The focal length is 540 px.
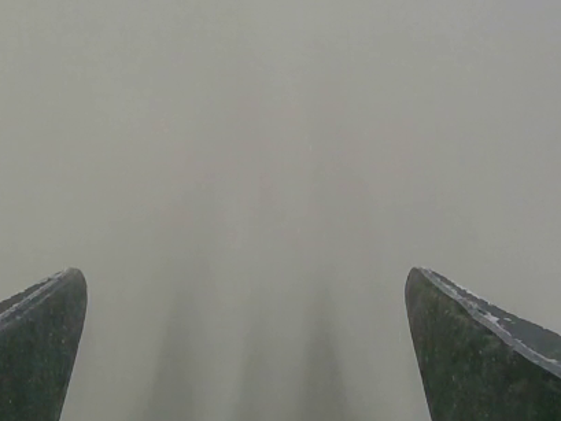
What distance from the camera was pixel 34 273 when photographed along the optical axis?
228 mm

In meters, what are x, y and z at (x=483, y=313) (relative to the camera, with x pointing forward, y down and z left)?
(0.113, 0.021, -0.042)

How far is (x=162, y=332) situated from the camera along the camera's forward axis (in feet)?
0.719

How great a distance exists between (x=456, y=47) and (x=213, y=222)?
0.190 m

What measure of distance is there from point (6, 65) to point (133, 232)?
0.135 metres

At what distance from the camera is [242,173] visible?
0.870ft

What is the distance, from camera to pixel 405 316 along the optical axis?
232mm

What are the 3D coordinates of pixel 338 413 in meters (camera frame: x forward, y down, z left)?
(0.208, 0.078, -0.022)

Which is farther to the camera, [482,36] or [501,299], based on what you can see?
[482,36]

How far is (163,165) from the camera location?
264 millimetres

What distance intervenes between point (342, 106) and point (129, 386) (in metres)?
0.179

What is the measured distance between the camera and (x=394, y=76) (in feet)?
1.017

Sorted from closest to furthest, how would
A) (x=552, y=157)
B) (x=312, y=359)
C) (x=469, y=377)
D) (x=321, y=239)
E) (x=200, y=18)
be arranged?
1. (x=469, y=377)
2. (x=312, y=359)
3. (x=321, y=239)
4. (x=552, y=157)
5. (x=200, y=18)

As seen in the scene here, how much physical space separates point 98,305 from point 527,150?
22.9cm

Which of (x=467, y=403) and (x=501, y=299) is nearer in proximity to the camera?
(x=467, y=403)

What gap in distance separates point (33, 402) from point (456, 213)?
0.208m

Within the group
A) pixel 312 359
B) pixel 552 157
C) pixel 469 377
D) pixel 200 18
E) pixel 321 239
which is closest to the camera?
pixel 469 377

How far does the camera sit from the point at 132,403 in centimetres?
20.3

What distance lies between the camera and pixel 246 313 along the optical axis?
227 mm

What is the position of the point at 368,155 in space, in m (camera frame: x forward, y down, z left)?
(0.277, -0.028, -0.045)

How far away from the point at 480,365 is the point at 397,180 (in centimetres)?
17.2

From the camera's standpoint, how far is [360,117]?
11.46 inches
